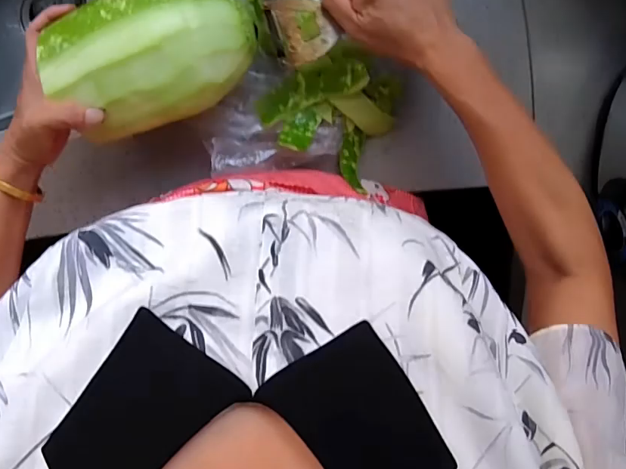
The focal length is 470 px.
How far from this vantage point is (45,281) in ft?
0.655

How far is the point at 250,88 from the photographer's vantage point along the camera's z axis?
417mm

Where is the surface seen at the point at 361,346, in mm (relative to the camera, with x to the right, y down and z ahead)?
(21, 46, 194)

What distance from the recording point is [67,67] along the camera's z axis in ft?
0.951

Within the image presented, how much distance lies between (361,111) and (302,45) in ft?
0.287

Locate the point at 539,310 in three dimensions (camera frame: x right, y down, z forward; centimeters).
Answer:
(17.5, 5.2, 32.4)

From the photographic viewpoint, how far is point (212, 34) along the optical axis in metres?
0.303

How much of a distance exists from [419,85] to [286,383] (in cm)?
32.3

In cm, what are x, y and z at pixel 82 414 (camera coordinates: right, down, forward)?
(-8.9, 7.1, 15.9)

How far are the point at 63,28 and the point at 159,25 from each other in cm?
8.0

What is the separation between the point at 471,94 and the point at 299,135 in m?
0.156

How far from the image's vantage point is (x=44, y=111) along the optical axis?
11.47 inches

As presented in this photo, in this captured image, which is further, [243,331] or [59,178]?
[59,178]

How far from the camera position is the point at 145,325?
7.45 inches

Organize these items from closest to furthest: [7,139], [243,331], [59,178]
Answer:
[243,331] → [7,139] → [59,178]

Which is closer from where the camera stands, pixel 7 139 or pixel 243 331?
pixel 243 331

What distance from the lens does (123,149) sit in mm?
427

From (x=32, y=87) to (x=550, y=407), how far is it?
1.285 ft

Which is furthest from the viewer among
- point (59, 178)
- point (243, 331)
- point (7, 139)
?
point (59, 178)

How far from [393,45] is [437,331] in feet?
0.716

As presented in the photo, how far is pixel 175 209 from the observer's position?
0.743ft

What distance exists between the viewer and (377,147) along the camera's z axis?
1.440 feet
